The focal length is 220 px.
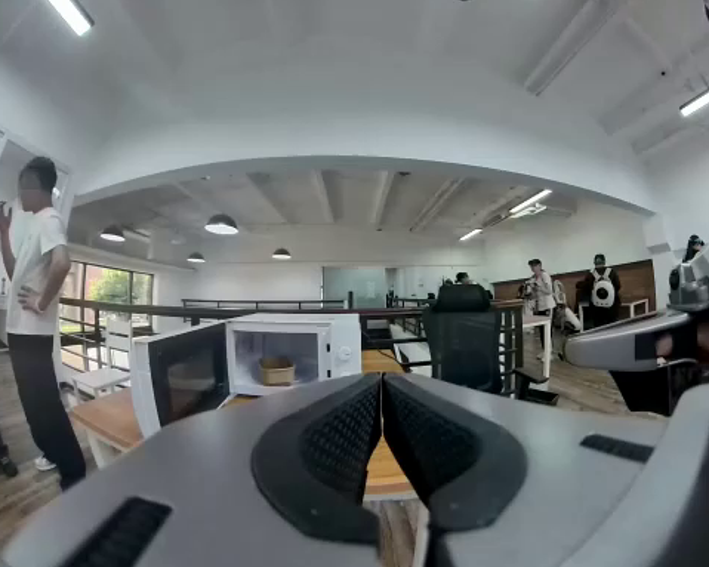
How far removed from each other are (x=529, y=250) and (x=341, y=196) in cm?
468.6

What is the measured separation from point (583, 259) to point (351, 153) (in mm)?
5146

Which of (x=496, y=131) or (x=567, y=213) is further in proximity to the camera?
(x=567, y=213)

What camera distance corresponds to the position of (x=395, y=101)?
4.939 ft

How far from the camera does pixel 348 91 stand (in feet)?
4.937

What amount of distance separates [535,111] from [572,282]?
3.976 m

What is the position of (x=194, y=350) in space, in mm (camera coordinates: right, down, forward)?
(-386, 164, 480)

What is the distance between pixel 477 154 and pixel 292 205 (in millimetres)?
4380

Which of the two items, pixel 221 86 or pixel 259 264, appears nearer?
pixel 221 86

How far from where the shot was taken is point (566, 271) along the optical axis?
3647mm

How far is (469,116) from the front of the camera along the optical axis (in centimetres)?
151.4

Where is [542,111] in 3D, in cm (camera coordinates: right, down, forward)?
(204.4, -189.2, 152.2)

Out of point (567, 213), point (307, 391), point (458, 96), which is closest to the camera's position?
point (307, 391)

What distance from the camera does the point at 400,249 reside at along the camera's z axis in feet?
17.702

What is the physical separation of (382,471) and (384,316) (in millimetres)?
1161

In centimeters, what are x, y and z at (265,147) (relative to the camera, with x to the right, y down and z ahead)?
(-71.2, -103.7, 150.6)

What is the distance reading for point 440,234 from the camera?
211.72 inches

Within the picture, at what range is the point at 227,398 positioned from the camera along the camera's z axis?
595mm

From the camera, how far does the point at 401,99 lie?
1.505 metres

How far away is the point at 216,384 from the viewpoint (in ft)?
1.885

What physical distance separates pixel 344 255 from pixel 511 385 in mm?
4462

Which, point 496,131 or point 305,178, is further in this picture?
point 305,178

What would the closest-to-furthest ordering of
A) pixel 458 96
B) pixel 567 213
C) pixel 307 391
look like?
pixel 307 391
pixel 458 96
pixel 567 213
